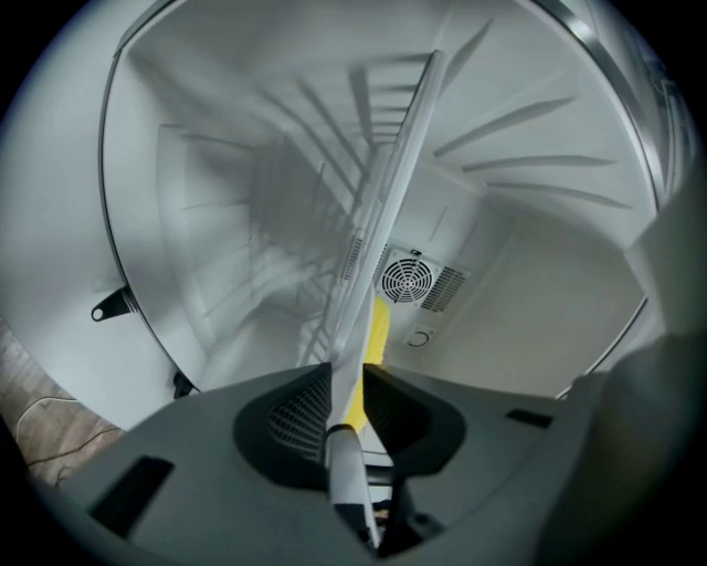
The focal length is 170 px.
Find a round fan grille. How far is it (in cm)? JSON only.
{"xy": [405, 282], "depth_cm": 26.3}
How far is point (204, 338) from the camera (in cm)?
18.1
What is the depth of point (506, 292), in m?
0.201
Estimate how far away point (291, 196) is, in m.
0.215
